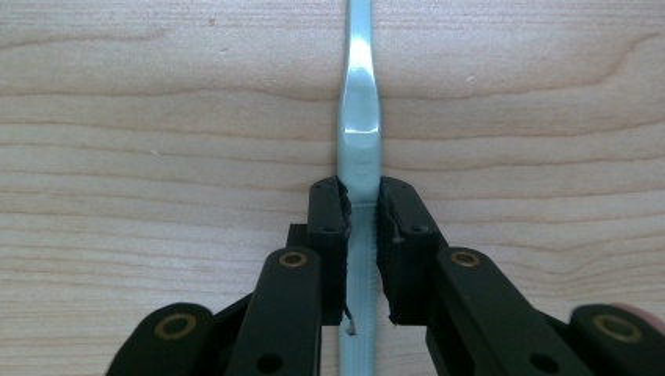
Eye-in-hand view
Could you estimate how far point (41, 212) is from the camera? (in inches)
4.3 in
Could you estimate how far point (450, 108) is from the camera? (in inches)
3.9 in
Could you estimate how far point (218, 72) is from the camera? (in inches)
3.8 in
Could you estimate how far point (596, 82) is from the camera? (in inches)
3.8 in
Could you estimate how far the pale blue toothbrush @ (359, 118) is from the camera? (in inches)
3.8 in
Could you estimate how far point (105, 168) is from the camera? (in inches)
4.1 in
